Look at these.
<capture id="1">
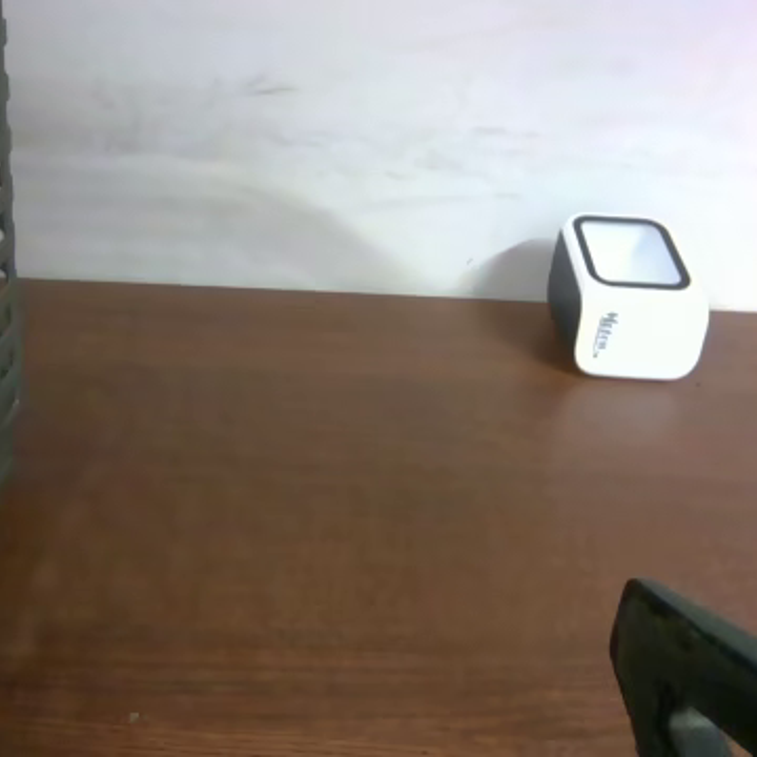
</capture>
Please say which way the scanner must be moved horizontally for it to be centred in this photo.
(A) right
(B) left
B
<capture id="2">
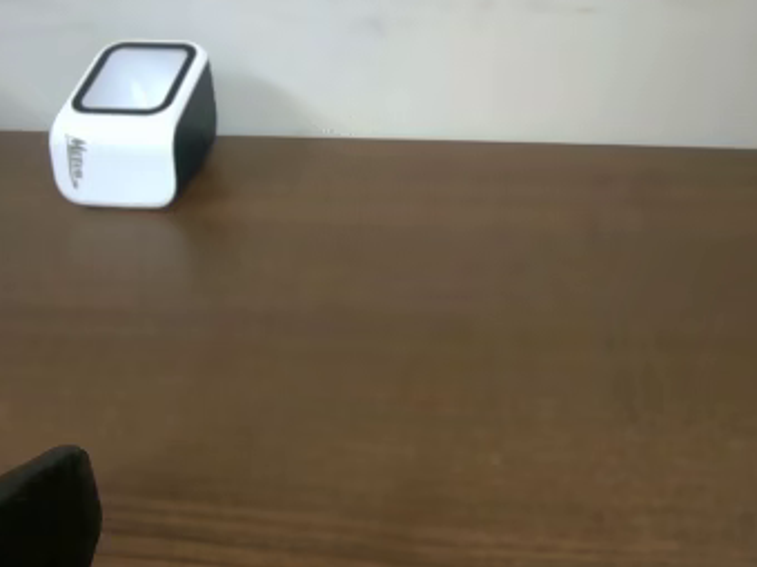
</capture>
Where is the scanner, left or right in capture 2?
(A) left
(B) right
A
